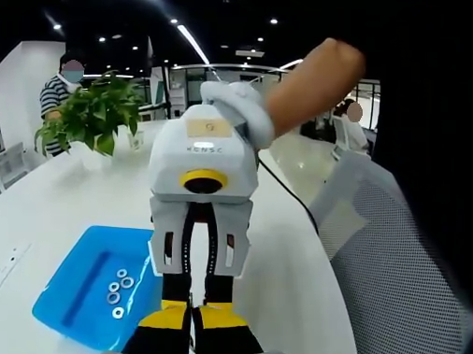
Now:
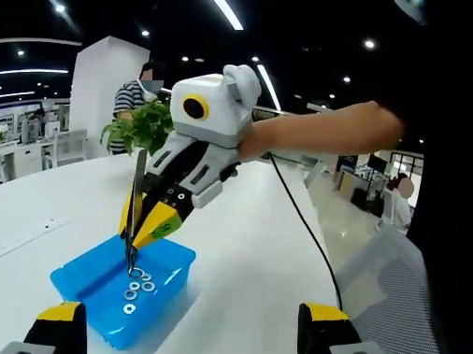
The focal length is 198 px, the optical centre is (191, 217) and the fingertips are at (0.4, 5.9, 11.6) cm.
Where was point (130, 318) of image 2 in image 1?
[123, 323]
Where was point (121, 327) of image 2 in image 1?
[118, 338]
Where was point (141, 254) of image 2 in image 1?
[108, 251]
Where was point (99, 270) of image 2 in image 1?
[76, 283]
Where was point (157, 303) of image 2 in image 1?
[143, 296]
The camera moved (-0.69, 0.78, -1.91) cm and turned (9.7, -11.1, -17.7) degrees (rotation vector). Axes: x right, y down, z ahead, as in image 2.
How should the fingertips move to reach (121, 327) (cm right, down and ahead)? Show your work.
Same point in image 1: (118, 338)
Lens distortion: noticeable, but triangulation still works here
Without the rotation = (118, 338) rotated by (-9.7, 11.1, 17.7) degrees = (114, 353)
Parallax in y = 353 - 327 = 26 px
Pixels from centre = 353 - 217 = 136 px
Depth = (focal length · move down - pixels from centre · move ahead) / parallax = (198 · 0.78 - 136 · (-1.91)) / 26 = (154.44 - (-259.76)) / 26 = 414.2 / 26 = 15.9 cm
Right of the camera ≈ -6.6 cm
Down from the camera ≈ 10.4 cm
From the fingertips = (right, down, depth) - fingertips = (-6.6, 10.4, 15.9) - (0.4, 5.9, 11.6) = (-7.0, 4.5, 4.3) cm
Is that point where the fingertips would close? no
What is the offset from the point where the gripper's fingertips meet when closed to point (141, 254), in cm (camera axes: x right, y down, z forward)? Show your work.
Same point in image 1: (108, 251)
Lens distortion: small
Without the rotation = (108, 251) rotated by (-9.7, 11.1, 17.7) degrees = (137, 262)
Parallax in y = 262 - 254 = 8 px, too small to triangulate
Depth ≈ 32.4 cm
Right of the camera ≈ -8.4 cm
Down from the camera ≈ 6.2 cm
From the fingertips = (right, down, depth) - fingertips = (-8.4, 6.2, 32.4) - (0.4, 5.9, 11.6) = (-8.8, 0.3, 20.8) cm
Is that point where the fingertips would close? no
